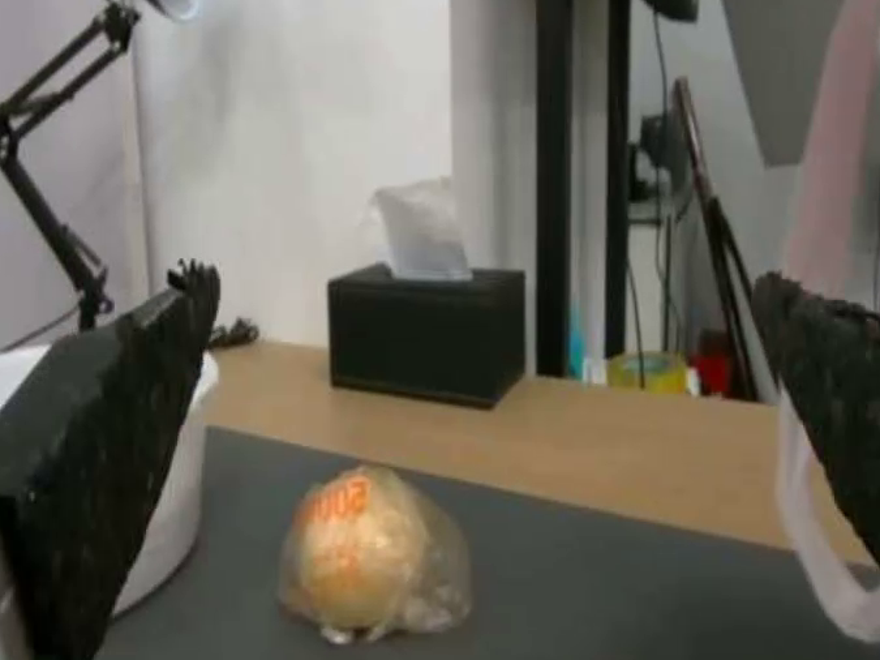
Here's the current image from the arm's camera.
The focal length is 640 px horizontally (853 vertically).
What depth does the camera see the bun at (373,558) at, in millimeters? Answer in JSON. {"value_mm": 355}
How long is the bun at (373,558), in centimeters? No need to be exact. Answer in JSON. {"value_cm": 11}
